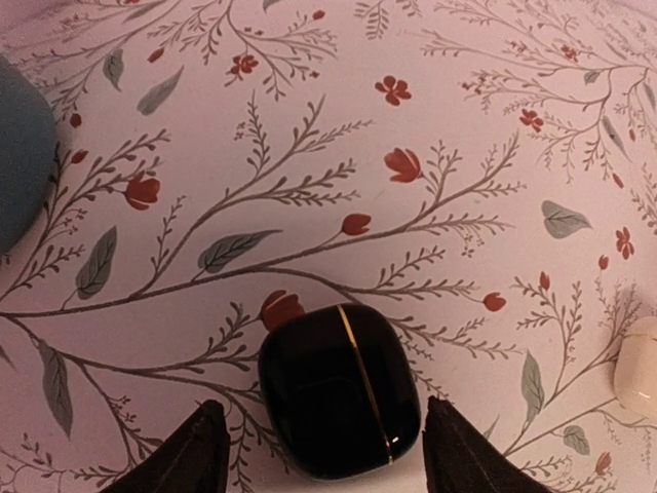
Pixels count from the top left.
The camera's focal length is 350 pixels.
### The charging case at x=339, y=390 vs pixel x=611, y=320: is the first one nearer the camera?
yes

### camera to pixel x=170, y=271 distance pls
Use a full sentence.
The camera is separated from pixel x=170, y=271 by 119 mm.

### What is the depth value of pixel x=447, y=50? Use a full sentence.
The distance between the lens and pixel x=447, y=50 is 158 mm.

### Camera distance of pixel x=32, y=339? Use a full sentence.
Pixel x=32, y=339 appears at a camera distance of 107 mm.

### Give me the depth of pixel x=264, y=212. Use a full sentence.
Pixel x=264, y=212 is at a depth of 128 mm.

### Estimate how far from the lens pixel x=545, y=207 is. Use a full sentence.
Along the camera's viewing axis, pixel x=545, y=207 is 136 mm out.

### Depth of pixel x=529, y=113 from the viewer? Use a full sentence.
The image puts pixel x=529, y=113 at a depth of 151 mm.

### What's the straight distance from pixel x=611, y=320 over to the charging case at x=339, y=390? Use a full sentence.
A straight line from pixel x=611, y=320 to the charging case at x=339, y=390 would be 134 mm long.

